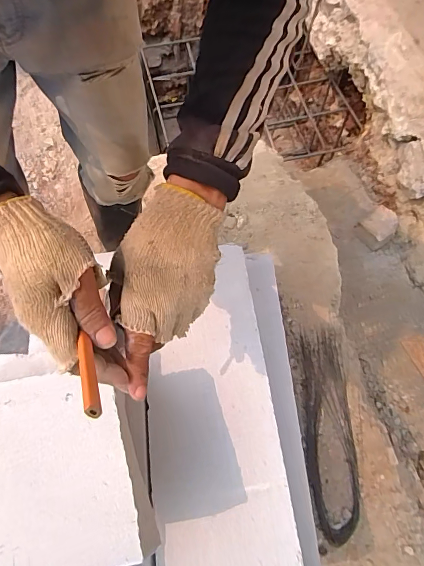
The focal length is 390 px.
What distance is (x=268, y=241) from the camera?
1093 mm

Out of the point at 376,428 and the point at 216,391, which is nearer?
the point at 216,391

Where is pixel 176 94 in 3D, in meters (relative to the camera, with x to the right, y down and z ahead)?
(-0.207, -1.096, 2.216)

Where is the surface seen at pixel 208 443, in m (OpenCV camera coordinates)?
(-0.007, 0.248, 0.614)

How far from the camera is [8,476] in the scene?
415mm

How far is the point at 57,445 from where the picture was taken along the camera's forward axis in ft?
1.402

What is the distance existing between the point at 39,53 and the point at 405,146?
1.234 m

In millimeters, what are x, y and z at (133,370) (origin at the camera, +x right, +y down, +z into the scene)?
(-65, 71, 319)

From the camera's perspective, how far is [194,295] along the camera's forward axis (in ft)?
1.095

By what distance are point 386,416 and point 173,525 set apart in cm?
85.3

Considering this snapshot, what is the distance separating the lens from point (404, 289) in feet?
4.481

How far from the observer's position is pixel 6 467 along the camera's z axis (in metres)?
0.419

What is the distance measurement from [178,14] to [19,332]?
178.1 cm

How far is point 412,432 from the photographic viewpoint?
118.8 centimetres

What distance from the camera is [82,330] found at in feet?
0.978

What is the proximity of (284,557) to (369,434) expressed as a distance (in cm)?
43.5

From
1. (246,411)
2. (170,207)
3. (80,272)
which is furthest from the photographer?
(246,411)

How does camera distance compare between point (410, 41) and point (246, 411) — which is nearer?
point (246, 411)

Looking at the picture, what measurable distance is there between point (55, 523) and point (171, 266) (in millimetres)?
300

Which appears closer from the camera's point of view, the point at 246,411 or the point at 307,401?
the point at 246,411

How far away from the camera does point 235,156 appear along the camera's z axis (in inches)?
12.55

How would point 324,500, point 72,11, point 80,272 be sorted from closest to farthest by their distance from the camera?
point 80,272 → point 72,11 → point 324,500

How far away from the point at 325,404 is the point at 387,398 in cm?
41.8
